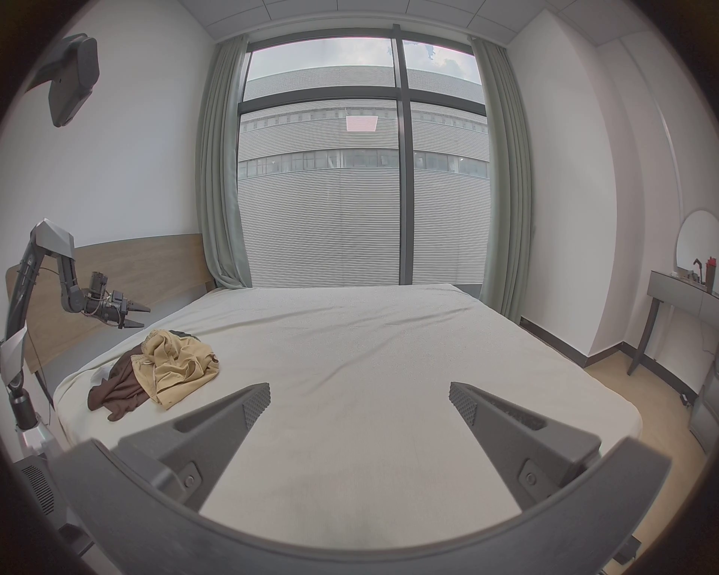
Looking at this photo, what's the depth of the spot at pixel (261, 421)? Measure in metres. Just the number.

0.362

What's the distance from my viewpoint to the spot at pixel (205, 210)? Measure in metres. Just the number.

1.210

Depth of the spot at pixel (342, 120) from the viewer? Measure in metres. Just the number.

1.282

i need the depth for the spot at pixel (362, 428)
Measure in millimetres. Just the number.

360

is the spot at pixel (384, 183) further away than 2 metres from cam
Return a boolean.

false

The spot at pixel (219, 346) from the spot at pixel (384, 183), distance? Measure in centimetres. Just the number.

153.7

